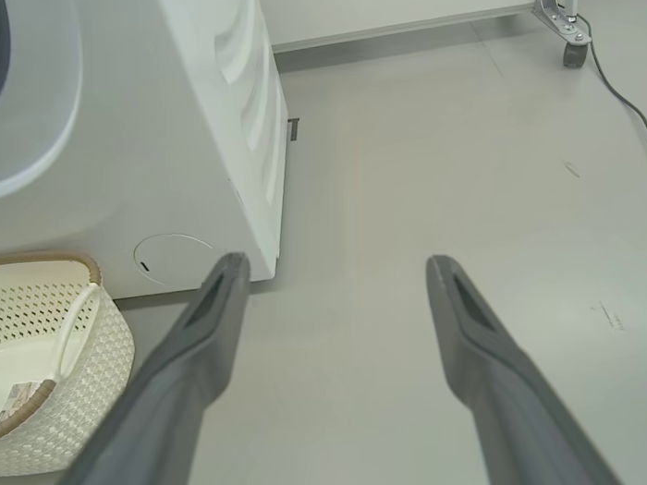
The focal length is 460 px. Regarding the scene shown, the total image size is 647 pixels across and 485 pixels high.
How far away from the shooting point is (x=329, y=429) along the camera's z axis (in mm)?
486

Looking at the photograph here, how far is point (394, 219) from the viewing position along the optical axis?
70.1 centimetres

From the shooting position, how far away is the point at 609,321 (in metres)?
0.526

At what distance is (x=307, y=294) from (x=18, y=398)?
385 mm

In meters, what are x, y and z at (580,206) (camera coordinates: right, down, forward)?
(0.369, -0.053, 0.662)

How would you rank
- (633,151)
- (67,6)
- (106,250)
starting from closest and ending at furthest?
(67,6), (106,250), (633,151)

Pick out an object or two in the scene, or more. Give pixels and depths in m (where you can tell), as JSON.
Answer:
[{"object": "basket", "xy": [91, 382], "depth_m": 0.458}, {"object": "sticker", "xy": [19, 399]}]

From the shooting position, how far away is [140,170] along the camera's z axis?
466mm

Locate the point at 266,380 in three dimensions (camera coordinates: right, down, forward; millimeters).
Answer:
(-69, 161, 538)

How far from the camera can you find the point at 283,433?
48.9 cm

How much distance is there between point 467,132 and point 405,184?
0.576 ft

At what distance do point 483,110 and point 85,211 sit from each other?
0.709 meters

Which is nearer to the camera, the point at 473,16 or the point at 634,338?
the point at 634,338

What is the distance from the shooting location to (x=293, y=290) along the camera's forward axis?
0.632 m

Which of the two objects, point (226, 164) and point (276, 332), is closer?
point (226, 164)

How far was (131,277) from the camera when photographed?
584 millimetres

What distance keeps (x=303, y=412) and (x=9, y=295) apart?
400 mm

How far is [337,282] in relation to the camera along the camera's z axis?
63.0 centimetres
